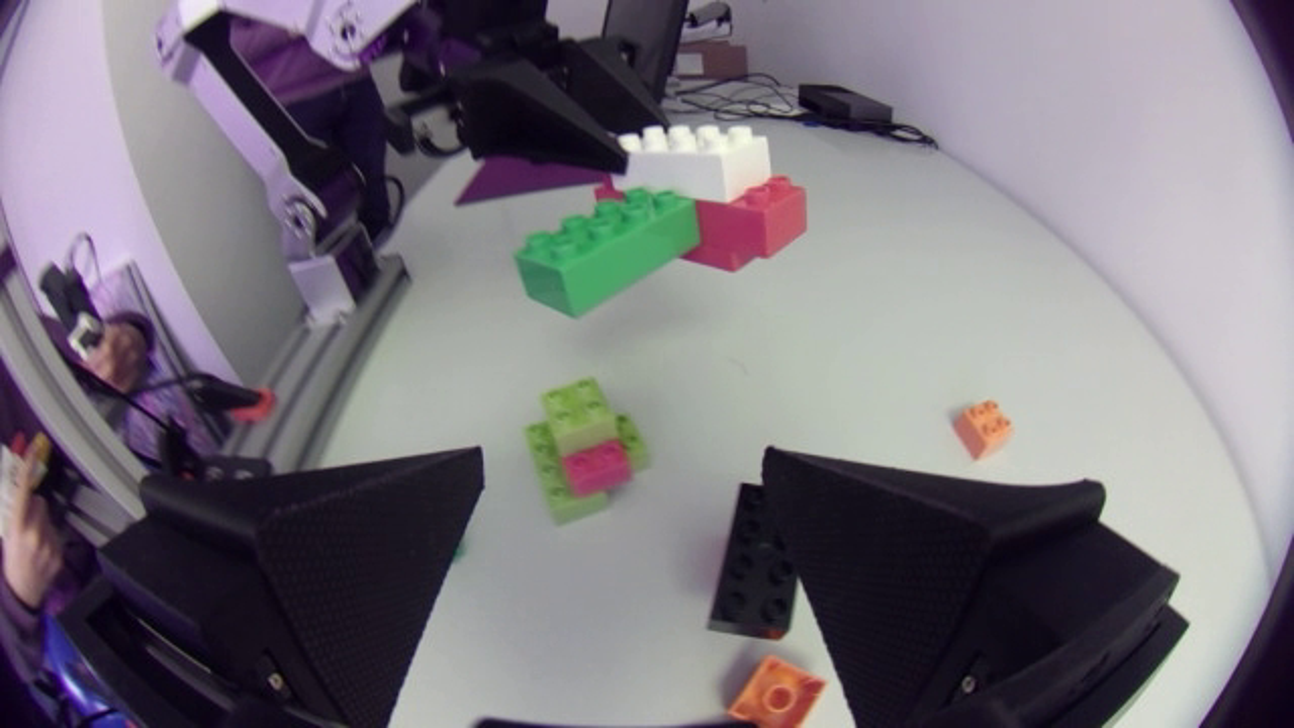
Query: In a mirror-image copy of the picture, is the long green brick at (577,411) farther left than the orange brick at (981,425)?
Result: no
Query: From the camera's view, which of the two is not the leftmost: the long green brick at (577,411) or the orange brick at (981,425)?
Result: the orange brick
